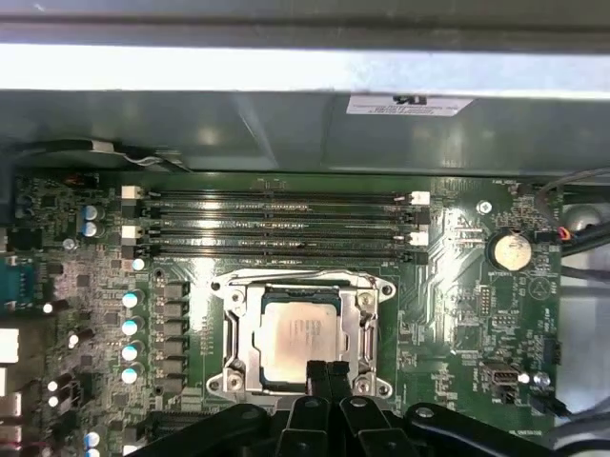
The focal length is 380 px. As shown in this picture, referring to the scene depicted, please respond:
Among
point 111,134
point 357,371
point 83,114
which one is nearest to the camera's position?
point 83,114

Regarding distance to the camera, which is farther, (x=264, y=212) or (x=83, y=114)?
(x=264, y=212)

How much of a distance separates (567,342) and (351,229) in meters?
0.147

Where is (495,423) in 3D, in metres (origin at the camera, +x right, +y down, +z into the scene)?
(0.107, 0.107, 0.209)

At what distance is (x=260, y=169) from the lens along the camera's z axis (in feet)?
0.675

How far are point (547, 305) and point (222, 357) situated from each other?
0.598 feet

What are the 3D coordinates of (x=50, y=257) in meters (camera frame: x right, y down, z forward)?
(-0.142, 0.014, 0.210)

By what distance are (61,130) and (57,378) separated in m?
0.140

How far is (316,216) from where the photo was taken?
8.11 inches

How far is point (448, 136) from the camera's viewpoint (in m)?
0.128

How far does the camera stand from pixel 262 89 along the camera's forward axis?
0.059 m

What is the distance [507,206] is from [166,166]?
18.7 cm

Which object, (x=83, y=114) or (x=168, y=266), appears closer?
(x=83, y=114)

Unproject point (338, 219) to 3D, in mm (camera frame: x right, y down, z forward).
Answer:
(20, -7, 206)

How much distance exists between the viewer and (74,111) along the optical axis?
0.118 meters

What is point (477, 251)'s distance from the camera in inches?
8.15

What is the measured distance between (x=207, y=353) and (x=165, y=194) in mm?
91

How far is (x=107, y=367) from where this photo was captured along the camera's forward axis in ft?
0.691

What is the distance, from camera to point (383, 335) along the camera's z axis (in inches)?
8.21

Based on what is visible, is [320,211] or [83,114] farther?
[320,211]

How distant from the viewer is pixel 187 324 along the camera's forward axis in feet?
0.685

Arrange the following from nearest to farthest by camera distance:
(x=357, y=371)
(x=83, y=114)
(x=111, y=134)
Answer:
(x=83, y=114) < (x=111, y=134) < (x=357, y=371)

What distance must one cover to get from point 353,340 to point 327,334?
0.014m
